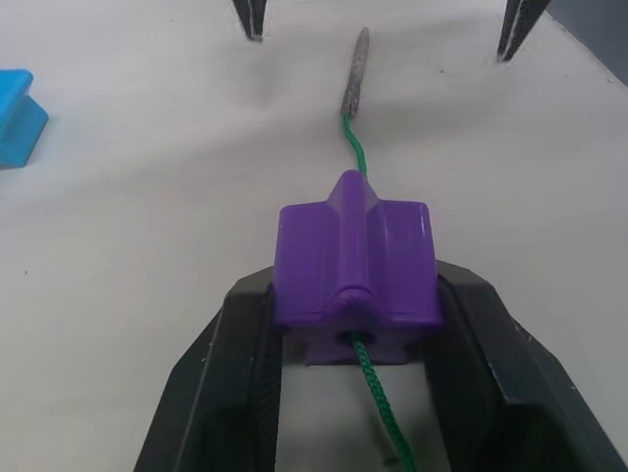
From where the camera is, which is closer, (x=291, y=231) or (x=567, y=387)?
(x=567, y=387)

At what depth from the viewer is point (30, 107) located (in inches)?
6.00

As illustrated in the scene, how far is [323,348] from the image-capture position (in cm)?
8.2

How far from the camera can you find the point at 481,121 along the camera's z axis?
0.431ft

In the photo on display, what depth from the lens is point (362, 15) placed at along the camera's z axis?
179mm

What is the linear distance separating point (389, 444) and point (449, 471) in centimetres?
1.2

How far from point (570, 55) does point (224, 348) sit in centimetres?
15.7

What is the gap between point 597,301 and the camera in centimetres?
9.3

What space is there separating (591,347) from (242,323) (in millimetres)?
74

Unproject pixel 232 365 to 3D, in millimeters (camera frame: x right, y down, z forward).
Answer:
(-12, 19, 62)

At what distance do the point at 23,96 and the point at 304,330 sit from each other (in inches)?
5.50

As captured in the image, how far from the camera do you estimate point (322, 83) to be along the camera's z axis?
152 mm

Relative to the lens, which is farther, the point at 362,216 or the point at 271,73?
the point at 271,73

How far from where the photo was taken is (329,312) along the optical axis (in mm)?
71

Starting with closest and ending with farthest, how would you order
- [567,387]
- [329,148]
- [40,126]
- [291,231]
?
[567,387], [291,231], [329,148], [40,126]

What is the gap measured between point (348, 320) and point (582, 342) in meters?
0.055

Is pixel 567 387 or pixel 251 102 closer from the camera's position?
pixel 567 387

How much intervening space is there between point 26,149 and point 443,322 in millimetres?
155

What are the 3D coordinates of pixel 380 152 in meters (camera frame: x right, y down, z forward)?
(0.020, -0.025, 0.127)

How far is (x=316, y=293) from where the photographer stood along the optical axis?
0.247 feet

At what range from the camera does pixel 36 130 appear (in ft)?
0.504

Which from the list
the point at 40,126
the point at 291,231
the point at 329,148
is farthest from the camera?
the point at 40,126

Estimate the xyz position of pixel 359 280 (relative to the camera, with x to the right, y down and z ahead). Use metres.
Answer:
(0.007, 0.007, 0.068)
